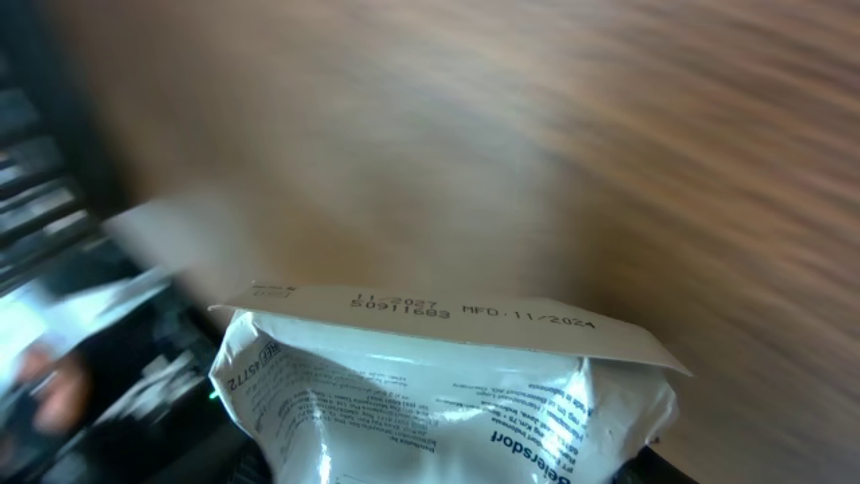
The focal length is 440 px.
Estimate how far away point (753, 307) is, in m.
0.083
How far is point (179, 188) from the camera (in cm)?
30.4
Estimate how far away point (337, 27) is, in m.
0.119
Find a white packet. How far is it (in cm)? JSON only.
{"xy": [390, 387], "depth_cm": 7.3}
